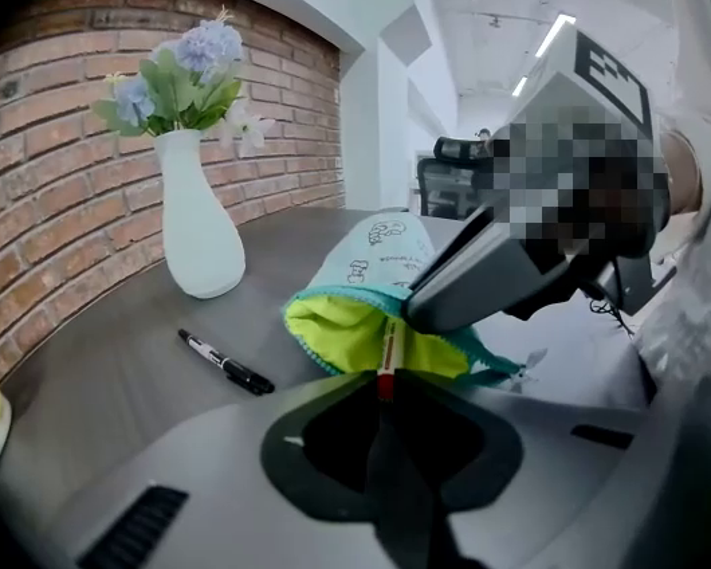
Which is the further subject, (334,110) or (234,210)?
(334,110)

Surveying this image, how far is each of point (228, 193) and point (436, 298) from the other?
61.8 cm

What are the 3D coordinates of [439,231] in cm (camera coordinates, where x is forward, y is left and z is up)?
(41.2, -18.4, 11.8)

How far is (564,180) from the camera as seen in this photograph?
50mm

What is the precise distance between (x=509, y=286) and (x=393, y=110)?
3.688ft

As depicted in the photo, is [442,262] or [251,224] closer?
[442,262]

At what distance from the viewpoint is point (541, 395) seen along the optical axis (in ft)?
0.347

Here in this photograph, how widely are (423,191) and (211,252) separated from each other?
107.0cm

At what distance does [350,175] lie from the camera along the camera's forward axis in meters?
0.907

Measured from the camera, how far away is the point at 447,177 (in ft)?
3.124

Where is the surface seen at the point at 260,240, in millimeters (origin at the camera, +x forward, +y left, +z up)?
(426, 209, 93)

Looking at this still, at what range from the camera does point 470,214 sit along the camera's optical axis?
92.6 cm

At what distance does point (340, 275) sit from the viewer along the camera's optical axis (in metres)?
0.172

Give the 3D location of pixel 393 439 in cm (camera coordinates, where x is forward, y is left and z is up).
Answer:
(10.9, -2.1, -9.8)

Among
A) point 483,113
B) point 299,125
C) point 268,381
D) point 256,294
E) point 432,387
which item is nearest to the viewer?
point 432,387

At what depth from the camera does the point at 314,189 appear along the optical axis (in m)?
0.788

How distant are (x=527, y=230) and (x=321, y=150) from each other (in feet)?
2.958

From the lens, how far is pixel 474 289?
76 mm

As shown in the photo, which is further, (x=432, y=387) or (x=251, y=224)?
(x=251, y=224)

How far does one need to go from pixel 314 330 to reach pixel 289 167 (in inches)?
28.20

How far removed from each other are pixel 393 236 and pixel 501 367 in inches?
5.44

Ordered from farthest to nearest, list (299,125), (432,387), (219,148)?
(299,125) > (219,148) > (432,387)

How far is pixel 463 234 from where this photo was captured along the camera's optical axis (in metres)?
0.118
